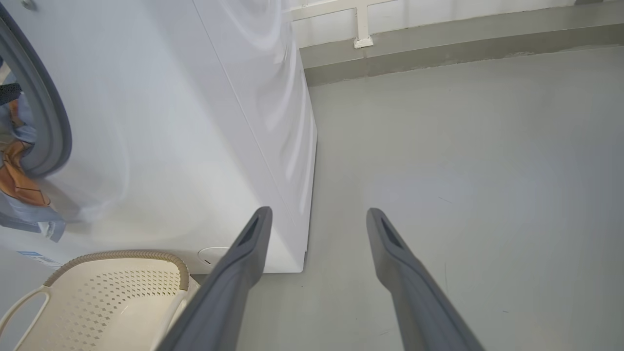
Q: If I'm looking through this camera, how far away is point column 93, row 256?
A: about 352 millimetres
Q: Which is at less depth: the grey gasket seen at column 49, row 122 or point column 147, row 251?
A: the grey gasket seen at column 49, row 122
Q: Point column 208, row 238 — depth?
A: about 298 millimetres
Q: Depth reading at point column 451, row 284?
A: about 324 millimetres
